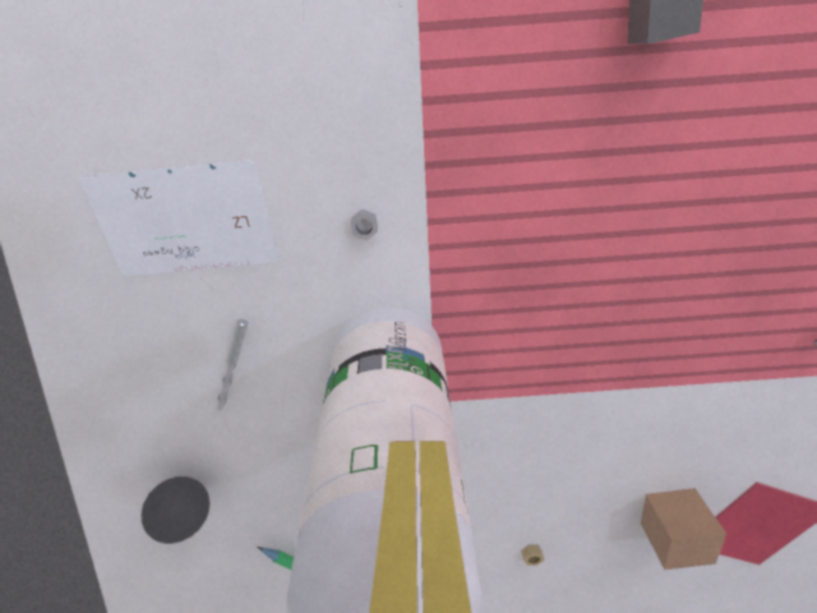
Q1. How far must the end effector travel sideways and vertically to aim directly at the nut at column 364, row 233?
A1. 2.6 cm left and 1.0 cm up, then it's aligned.

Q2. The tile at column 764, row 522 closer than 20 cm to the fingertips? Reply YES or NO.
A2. NO.

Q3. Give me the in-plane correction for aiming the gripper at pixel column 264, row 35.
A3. Shift 6.4 cm left and 9.9 cm up.

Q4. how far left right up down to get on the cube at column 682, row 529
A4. About 19.5 cm right and 20.9 cm down.

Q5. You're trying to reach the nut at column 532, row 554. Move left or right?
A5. Right, that's it.

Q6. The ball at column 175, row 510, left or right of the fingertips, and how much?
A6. Probably 15.5 cm left.

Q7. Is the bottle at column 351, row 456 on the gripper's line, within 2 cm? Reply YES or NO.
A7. NO.

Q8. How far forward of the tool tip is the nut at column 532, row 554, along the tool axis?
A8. Approx. 15.1 cm.

